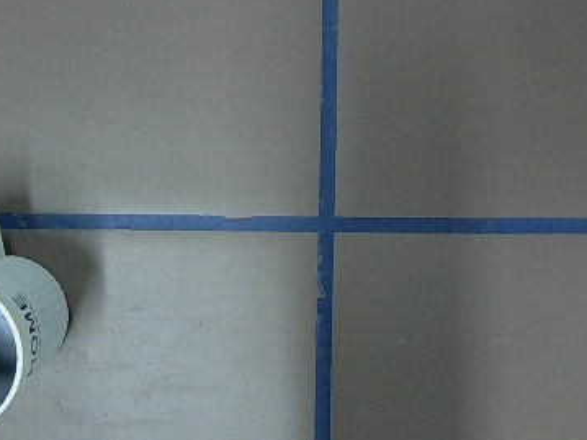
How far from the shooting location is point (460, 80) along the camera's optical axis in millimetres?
468

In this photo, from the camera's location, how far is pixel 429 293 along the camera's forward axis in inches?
18.92

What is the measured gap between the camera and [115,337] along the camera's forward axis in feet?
1.573

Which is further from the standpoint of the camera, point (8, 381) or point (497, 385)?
point (497, 385)

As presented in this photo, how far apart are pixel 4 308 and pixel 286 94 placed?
206 millimetres

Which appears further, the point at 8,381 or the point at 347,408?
the point at 347,408

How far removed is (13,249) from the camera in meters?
0.473

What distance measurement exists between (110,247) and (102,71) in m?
0.110

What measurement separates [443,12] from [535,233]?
148 mm

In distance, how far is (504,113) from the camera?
0.471 metres

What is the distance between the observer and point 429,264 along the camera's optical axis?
479 mm

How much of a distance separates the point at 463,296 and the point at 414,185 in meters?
0.077

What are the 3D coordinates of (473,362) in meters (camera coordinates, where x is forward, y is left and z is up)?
(0.486, -0.113, -0.090)

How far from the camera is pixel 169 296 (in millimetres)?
477

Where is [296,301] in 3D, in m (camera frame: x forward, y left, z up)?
(0.479, -0.002, -0.051)

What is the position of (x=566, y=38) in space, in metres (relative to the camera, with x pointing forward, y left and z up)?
(0.467, -0.167, 0.111)

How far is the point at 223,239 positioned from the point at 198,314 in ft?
0.165

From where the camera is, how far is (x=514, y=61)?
0.468 m

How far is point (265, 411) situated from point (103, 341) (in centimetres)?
11.2

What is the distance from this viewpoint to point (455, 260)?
47.9 cm
